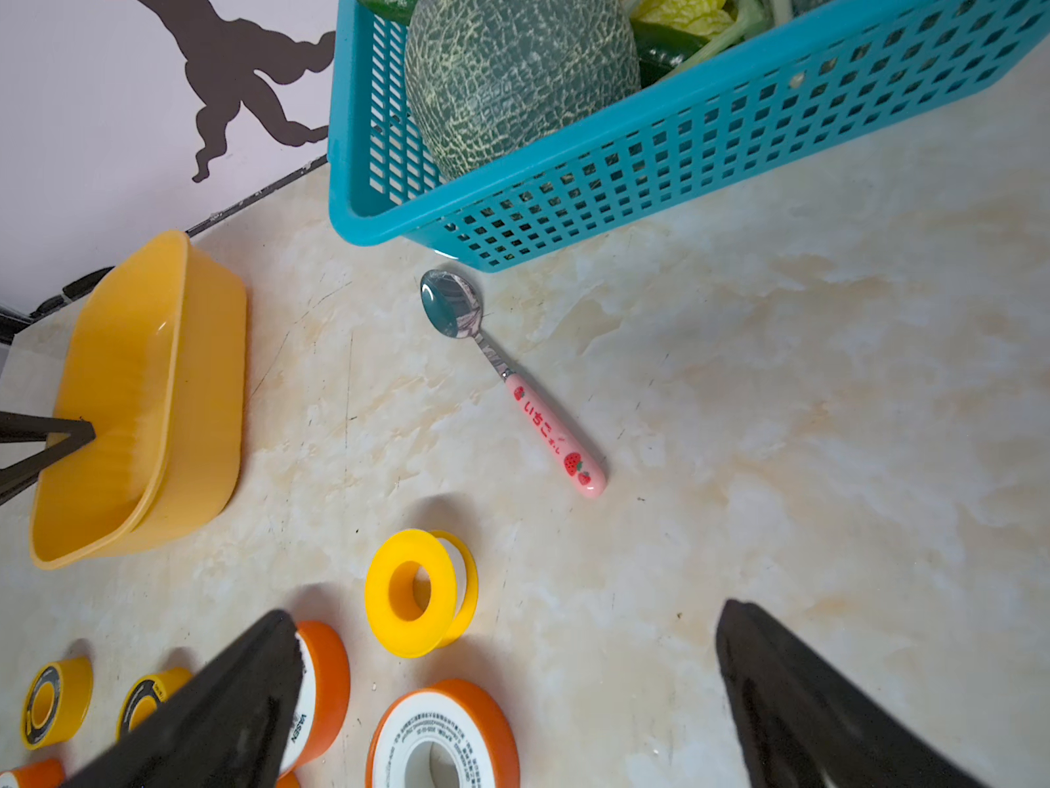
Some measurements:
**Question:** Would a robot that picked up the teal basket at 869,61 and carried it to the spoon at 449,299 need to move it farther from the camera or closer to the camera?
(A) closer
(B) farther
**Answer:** B

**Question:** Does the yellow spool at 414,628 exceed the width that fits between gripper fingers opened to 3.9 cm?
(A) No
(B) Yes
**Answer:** B

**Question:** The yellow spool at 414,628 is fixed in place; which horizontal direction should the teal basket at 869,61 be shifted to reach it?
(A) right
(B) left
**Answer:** B

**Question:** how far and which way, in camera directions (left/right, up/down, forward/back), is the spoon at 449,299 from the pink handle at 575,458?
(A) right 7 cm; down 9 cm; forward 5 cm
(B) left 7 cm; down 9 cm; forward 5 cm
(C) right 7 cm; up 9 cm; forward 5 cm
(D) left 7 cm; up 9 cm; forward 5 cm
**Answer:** D

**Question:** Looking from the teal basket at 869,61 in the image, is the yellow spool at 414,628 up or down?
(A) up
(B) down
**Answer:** B

